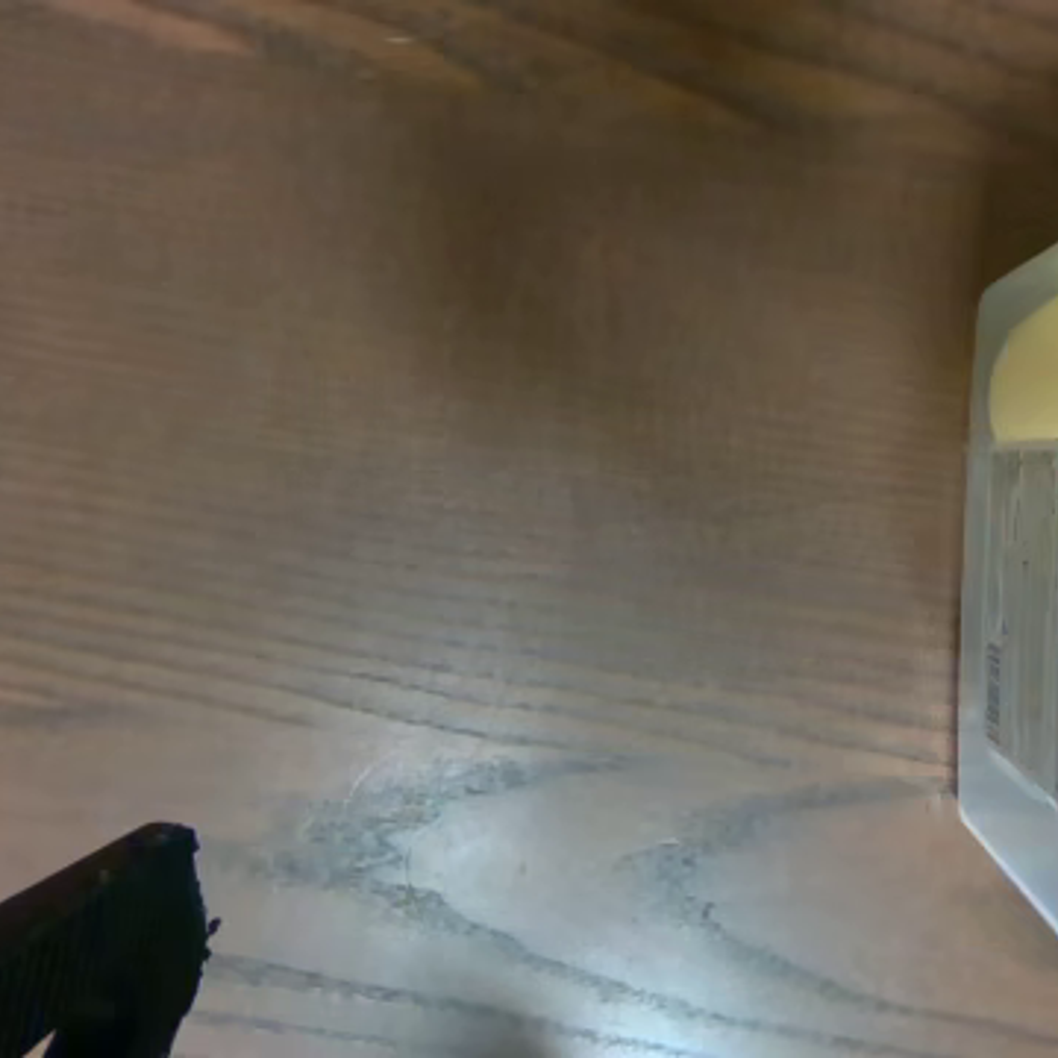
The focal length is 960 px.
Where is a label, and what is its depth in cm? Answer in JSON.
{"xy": [1033, 553], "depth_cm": 22.5}
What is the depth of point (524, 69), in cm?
25.9
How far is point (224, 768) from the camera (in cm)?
26.6
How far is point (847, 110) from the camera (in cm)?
26.7
